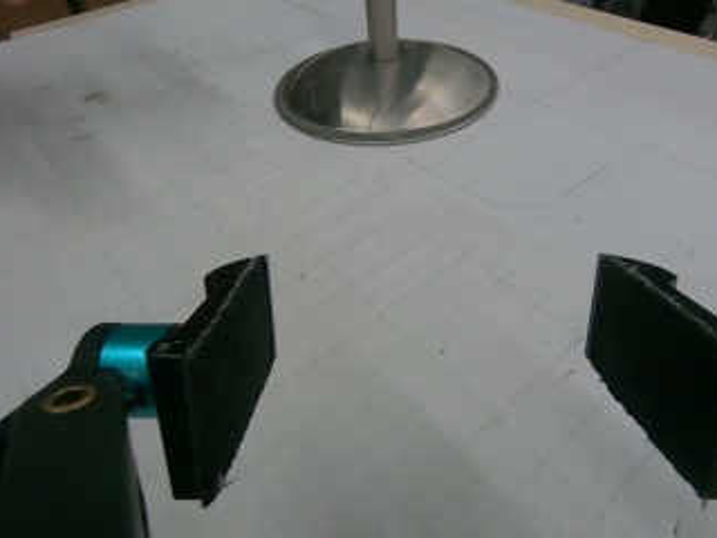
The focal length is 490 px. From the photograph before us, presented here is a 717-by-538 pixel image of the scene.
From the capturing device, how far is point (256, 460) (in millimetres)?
154

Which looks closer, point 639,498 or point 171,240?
point 639,498

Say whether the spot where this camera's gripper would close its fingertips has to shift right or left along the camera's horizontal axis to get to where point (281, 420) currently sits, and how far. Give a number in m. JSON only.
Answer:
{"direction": "left", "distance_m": 0.039}

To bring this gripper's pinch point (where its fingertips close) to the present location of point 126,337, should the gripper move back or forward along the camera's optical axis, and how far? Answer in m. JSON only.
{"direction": "back", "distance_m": 0.039}

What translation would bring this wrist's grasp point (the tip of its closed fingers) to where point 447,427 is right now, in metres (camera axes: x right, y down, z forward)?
(0.015, 0.045, 0.044)

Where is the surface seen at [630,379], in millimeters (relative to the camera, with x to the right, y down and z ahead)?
(51, 21, 89)

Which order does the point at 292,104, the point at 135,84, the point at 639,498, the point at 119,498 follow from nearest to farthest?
the point at 119,498
the point at 639,498
the point at 292,104
the point at 135,84

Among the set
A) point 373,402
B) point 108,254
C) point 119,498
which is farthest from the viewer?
point 108,254

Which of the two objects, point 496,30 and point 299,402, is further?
point 496,30

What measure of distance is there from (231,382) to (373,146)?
219mm

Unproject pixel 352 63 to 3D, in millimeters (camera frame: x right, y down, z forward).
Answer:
(-3, -139, 329)

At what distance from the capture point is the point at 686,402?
0.242 feet

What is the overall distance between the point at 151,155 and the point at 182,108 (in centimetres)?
5.6

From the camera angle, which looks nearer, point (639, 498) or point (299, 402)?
point (639, 498)

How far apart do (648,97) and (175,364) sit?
12.74 inches

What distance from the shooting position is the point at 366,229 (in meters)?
0.227

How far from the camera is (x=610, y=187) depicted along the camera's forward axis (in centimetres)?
23.3

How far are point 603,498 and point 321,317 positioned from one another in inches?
4.42

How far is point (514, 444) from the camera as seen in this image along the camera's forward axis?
0.150 meters

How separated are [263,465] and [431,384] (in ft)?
0.198

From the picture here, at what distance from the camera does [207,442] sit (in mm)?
69

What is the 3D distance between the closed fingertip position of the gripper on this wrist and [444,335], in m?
0.074

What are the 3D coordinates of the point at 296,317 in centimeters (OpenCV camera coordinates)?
(-2.4, 1.9, 19.4)

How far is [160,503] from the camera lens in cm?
14.4

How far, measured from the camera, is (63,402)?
0.197 ft

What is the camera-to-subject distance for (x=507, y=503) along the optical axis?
5.43 inches

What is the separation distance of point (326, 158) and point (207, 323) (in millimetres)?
211
